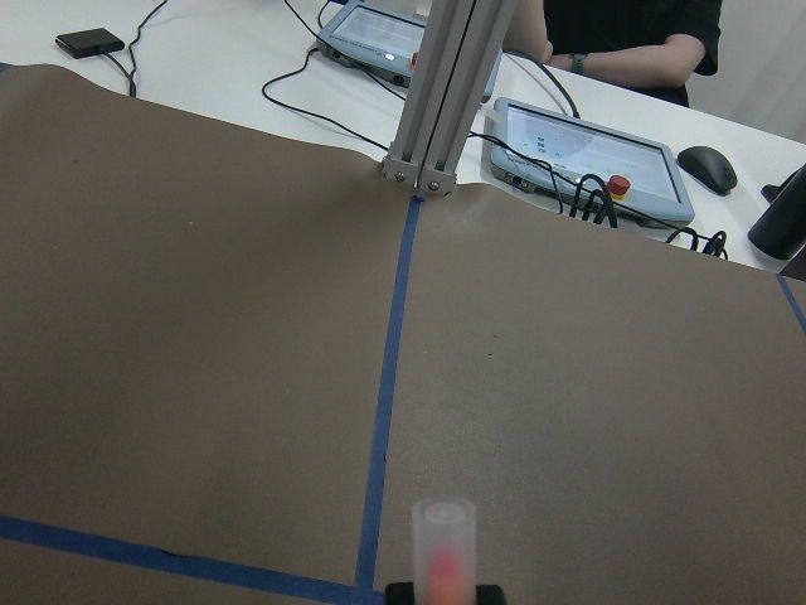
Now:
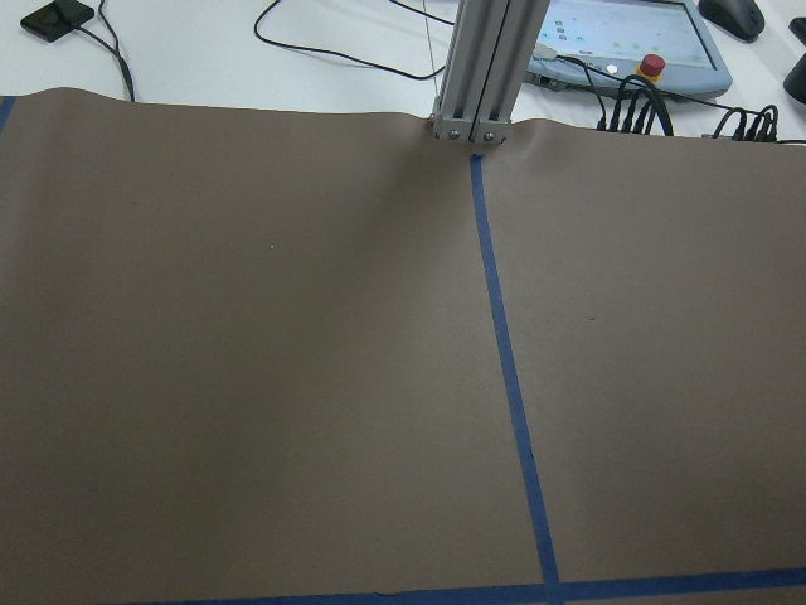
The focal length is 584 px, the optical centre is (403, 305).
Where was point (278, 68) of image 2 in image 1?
[273, 121]
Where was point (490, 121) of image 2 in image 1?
[435, 170]
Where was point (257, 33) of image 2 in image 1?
[264, 91]
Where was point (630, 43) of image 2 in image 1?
[603, 167]
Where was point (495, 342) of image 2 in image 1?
[382, 350]
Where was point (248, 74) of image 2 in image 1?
[244, 119]
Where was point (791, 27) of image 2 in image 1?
[762, 191]
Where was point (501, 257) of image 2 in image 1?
[414, 283]
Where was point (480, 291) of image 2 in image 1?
[383, 305]
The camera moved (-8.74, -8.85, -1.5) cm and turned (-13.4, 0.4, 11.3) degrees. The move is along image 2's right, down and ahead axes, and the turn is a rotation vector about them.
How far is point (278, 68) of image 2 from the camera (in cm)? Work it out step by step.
In image 1: (273, 121)
Lens distortion: small
With the camera's turn undone = (273, 121) rotated by (13.4, -0.4, -11.3) degrees = (203, -9)
Disparity in y = -9 - 68 = -77 px
Pixels from centre = -9 - 305 = -314 px
Depth = (focal length * move down - pixels from centre * move ahead) / disparity = (584 * (-8.85) - (-314) * (-1.5)) / (-77) = (-5168.4 - 471) / (-77) = -5639.4 / (-77) = 73.2 cm
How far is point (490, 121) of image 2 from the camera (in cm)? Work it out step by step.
In image 1: (435, 170)
Lens distortion: small
With the camera's turn undone = (435, 170) rotated by (13.4, -0.4, -11.3) degrees = (390, 12)
Disparity in y = 12 - 121 = -109 px
Pixels from centre = 12 - 305 = -293 px
Depth = (focal length * move down - pixels from centre * move ahead) / disparity = (584 * (-8.85) - (-293) * (-1.5)) / (-109) = (-5168.4 - 439.5) / (-109) = -5607.9 / (-109) = 51.4 cm
